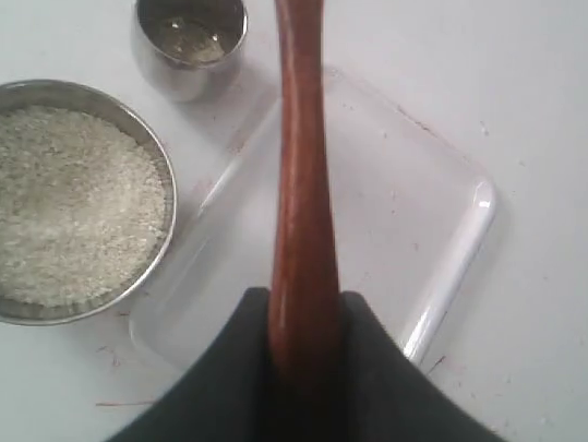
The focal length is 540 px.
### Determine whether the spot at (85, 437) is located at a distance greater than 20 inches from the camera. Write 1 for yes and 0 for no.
0

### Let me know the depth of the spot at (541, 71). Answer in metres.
0.492 metres

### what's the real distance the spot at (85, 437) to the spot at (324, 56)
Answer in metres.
0.330 metres

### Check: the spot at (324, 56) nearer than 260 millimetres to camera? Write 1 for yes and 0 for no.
0

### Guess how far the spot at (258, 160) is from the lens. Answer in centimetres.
41.4 centimetres

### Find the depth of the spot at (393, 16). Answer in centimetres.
46.6 centimetres

